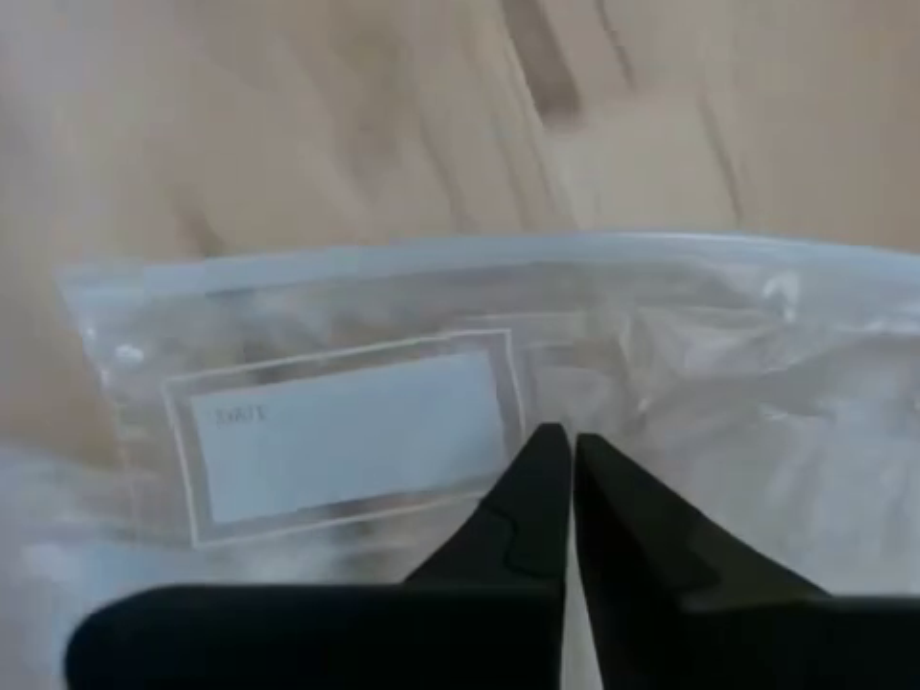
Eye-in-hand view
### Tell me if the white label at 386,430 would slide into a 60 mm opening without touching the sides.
yes

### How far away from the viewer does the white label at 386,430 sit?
The white label at 386,430 sits about 12.2 cm away.

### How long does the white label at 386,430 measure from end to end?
5.8 cm or so.

